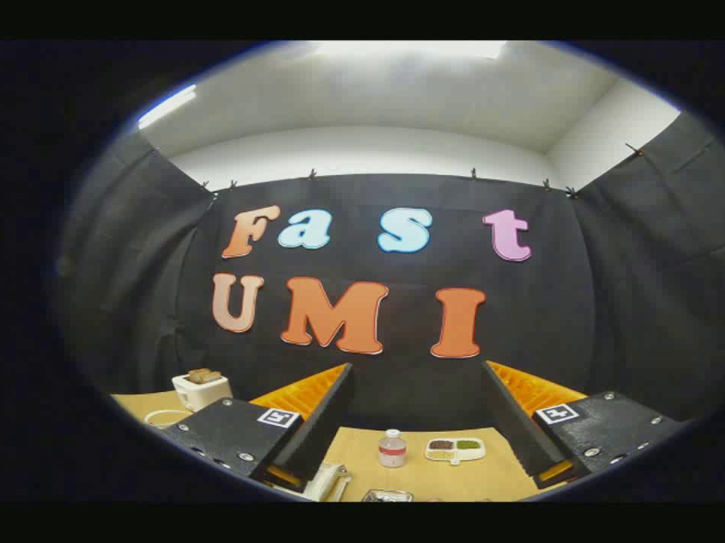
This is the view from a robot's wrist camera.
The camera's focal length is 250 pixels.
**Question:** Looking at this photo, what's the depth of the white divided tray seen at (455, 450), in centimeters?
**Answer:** ~52.4 centimeters.

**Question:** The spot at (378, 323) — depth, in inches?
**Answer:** ~32.6 inches.

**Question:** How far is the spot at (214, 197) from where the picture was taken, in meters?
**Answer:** ~1.222 meters.

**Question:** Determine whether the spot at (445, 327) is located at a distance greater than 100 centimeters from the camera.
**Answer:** No.

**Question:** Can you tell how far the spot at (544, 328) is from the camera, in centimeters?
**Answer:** ~71.0 centimeters.

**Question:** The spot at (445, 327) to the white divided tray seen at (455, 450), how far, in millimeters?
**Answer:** ~489 millimeters.

